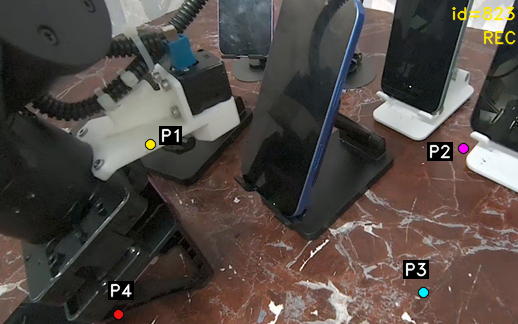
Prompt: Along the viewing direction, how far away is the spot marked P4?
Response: 21.4cm

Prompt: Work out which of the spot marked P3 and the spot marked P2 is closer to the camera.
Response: the spot marked P3

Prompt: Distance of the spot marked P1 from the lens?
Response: 21.7cm

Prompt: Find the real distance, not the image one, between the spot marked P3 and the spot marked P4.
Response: 18.9cm

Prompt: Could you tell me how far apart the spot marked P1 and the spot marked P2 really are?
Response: 27.2cm

